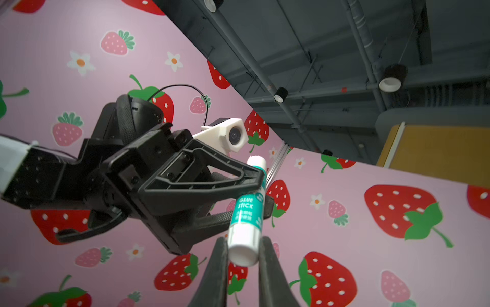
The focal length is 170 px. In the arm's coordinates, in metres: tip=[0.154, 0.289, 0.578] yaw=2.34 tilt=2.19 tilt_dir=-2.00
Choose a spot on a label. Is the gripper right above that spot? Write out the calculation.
Label: pixel (249, 208)
Spot straight below the gripper: (243, 248)
Gap right in the image ≈ -0.006 m, ignoring height (the point only appears right of the landing spot because of the viewpoint)
Gap up in the image ≈ 0.002 m
Image right, in the arm's axes = (cos(yaw), sin(yaw)) = (cos(2.34), sin(2.34)) = (-0.696, 0.718)
Image up, in the arm's axes = (-sin(yaw), cos(yaw)) = (-0.718, -0.696)
Move = gap right × image right + gap up × image up = -0.006 × (-0.696, 0.718) + 0.002 × (-0.718, -0.696) = (0.003, -0.006) m
Target = tip + move = (0.154, 0.289) + (0.003, -0.006) = (0.157, 0.283) m
Length of the move = √(0.003² + (-0.006)²) = 0.007 m
Lined up (within 0.02 m)? 0.007 < 0.02, so yes
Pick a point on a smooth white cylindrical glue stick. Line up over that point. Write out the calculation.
Smooth white cylindrical glue stick: pixel (245, 226)
Spot straight below the gripper: (243, 248)
Gap right in the image ≈ -0.004 m
Gap up in the image ≈ -0.006 m, ignoring height (the point only appears above the landing spot because of the viewpoint)
Image right, in the arm's axes = (cos(yaw), sin(yaw)) = (cos(2.34), sin(2.34)) = (-0.696, 0.718)
Image up, in the arm's axes = (-sin(yaw), cos(yaw)) = (-0.718, -0.696)
Move = gap right × image right + gap up × image up = -0.004 × (-0.696, 0.718) + (-0.006) × (-0.718, -0.696) = (0.007, 0.001) m
Target = tip + move = (0.154, 0.289) + (0.007, 0.001) = (0.161, 0.290) m
Length of the move = √(0.007² + 0.001²) = 0.007 m
Lined up to begin with (within 0.02 m)? 0.007 < 0.02, so yes
